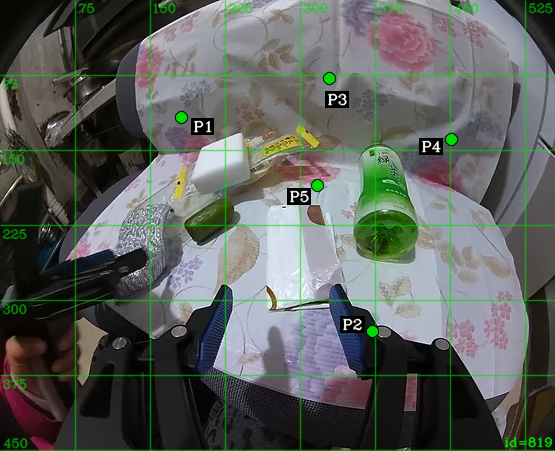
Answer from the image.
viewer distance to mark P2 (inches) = 3.0
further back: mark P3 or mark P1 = mark P1
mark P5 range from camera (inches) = 11.9
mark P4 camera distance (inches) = 9.1
